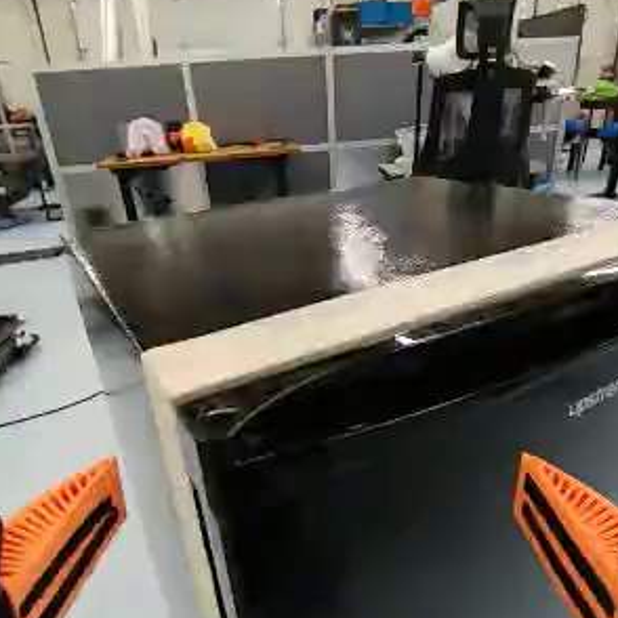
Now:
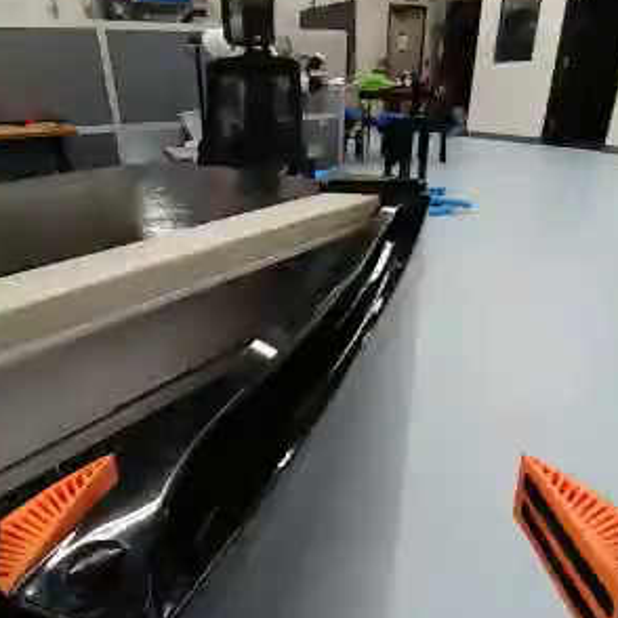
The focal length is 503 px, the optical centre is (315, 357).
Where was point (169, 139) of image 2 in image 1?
[378, 156]
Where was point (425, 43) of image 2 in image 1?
out of view
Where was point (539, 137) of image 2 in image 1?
out of view
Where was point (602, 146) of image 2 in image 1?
out of view
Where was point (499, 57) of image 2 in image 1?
out of view
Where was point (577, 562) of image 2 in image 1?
on the gripper
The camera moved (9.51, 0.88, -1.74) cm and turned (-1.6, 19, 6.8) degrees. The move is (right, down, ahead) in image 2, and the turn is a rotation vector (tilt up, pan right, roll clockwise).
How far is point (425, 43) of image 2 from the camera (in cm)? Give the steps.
In image 1: out of view, so can't triangulate
Estimated depth ≈ 765.3 cm
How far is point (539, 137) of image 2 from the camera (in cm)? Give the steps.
In image 1: out of view, so can't triangulate
Estimated depth ≈ 668.0 cm
